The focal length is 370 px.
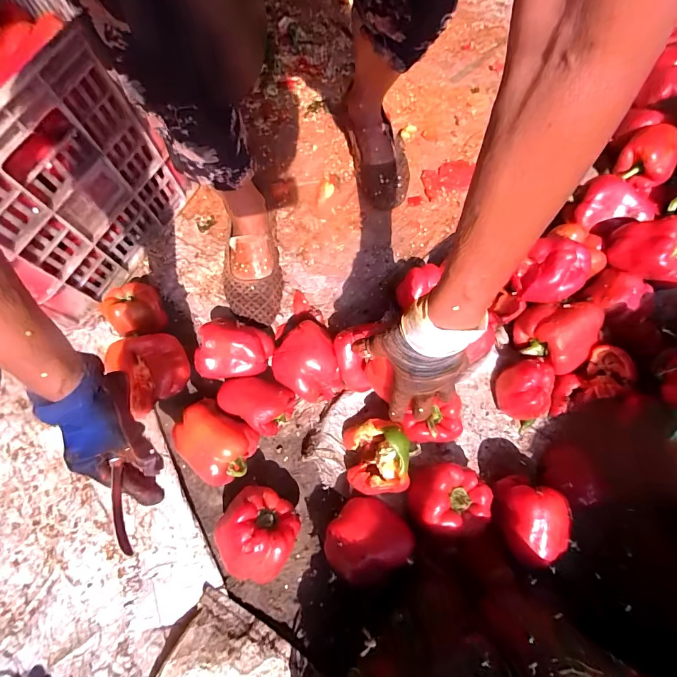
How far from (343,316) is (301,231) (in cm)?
17.4

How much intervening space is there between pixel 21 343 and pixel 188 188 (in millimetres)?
475

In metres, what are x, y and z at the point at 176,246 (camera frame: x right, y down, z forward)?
(-0.277, -0.156, 0.631)

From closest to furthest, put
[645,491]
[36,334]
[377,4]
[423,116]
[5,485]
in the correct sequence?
[36,334] → [377,4] → [645,491] → [5,485] → [423,116]

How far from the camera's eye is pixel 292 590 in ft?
1.61

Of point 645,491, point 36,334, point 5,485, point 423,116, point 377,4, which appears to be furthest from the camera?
point 423,116

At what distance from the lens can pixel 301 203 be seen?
2.171 feet

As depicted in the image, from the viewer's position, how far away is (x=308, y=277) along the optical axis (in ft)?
2.04

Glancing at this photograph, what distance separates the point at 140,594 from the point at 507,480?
1.629 feet

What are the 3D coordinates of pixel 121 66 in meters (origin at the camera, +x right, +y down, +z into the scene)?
(-0.170, -0.213, 0.290)

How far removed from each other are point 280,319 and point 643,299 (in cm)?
54.0

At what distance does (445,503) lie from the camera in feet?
1.46

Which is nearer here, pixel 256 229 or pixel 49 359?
pixel 49 359

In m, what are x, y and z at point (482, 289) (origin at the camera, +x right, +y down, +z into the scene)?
(0.114, -0.039, 0.293)

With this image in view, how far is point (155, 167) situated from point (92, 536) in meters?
0.54

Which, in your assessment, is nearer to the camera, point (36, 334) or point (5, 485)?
point (36, 334)

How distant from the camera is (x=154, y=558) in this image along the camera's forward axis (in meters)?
0.49

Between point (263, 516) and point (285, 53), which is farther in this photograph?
point (285, 53)

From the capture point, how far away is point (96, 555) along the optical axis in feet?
1.63

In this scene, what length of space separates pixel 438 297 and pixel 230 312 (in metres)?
0.38

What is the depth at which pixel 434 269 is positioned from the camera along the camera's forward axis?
0.56 metres

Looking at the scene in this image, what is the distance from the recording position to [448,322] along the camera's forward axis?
1.062 feet

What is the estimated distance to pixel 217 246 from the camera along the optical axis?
0.64 m
